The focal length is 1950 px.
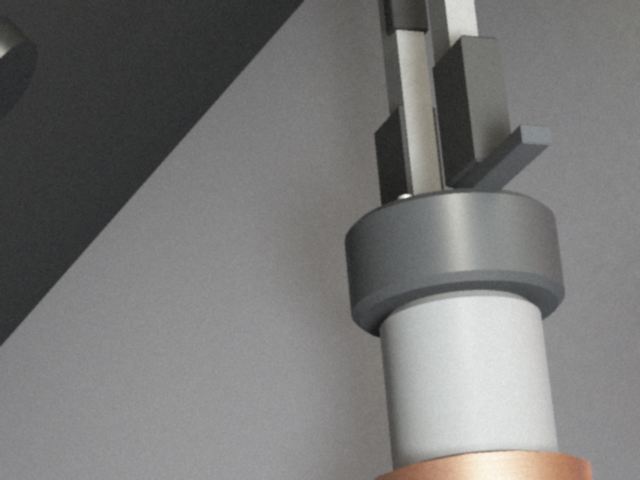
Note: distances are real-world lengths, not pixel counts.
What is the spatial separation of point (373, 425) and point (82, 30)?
0.554 ft

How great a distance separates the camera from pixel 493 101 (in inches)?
23.12

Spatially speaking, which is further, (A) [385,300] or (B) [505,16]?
(B) [505,16]

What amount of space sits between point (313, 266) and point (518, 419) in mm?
132

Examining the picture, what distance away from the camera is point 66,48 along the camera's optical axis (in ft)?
1.862

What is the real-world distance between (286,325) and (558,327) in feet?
0.306

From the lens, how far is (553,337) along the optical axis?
2.188 feet

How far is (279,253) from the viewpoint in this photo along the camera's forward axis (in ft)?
2.222

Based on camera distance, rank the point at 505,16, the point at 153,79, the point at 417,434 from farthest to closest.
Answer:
the point at 505,16 → the point at 153,79 → the point at 417,434

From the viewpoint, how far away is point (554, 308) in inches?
23.75

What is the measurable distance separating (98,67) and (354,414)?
0.479ft

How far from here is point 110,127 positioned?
63.0 centimetres

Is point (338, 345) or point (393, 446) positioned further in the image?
point (338, 345)

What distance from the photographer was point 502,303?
57.8 cm

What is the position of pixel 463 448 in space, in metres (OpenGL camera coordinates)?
(0.041, -0.060, -0.561)

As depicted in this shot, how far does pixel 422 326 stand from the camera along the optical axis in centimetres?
57.7

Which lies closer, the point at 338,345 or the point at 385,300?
the point at 385,300

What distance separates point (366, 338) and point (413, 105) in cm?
8.3

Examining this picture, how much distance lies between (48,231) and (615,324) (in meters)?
0.196

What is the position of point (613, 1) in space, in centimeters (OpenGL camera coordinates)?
(11.1, 9.0, -74.0)

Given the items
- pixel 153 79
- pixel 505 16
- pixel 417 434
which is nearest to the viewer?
pixel 417 434

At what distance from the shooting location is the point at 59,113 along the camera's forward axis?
58.8 cm

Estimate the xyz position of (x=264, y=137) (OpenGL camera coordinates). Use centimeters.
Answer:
(-2.0, 3.7, -70.1)
